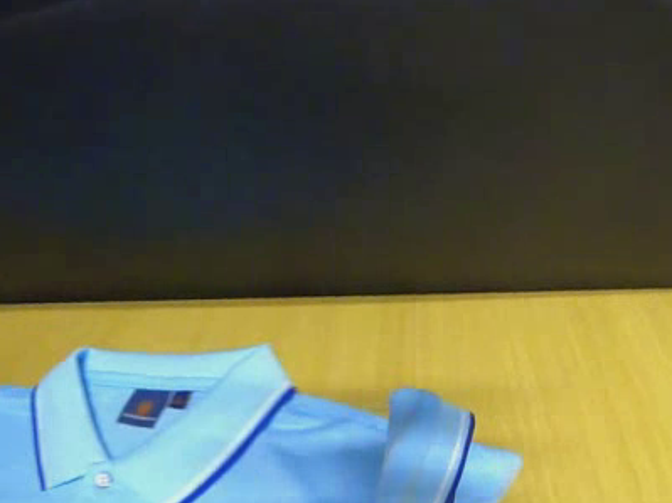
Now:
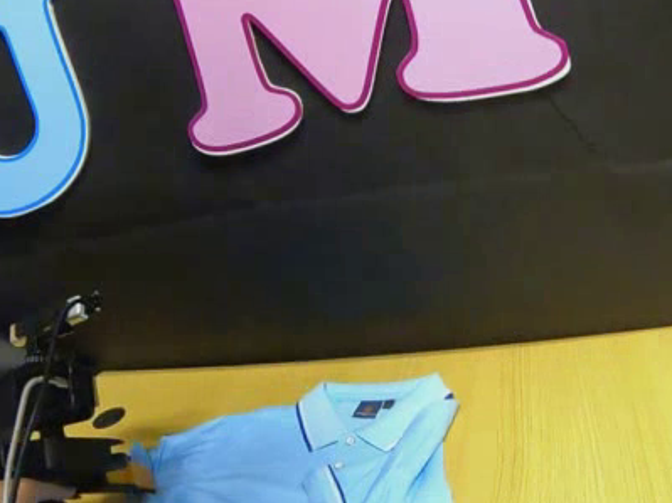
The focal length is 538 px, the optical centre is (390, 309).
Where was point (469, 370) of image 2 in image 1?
[311, 361]
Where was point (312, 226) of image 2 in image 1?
[22, 76]
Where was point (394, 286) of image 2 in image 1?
[177, 195]
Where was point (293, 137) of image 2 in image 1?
out of view
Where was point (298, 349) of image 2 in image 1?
[42, 299]
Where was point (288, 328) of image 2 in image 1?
[19, 267]
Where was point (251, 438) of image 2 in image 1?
out of view
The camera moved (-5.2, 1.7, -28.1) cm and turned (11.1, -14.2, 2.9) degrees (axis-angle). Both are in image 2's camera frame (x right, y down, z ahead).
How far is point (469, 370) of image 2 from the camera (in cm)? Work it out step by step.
Same point in image 1: (311, 361)
Lens distortion: too large to triangulate
Depth: about 57.5 cm
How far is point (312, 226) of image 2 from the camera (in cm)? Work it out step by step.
Same point in image 1: (22, 76)
Lens distortion: too large to triangulate
Depth: about 53.9 cm
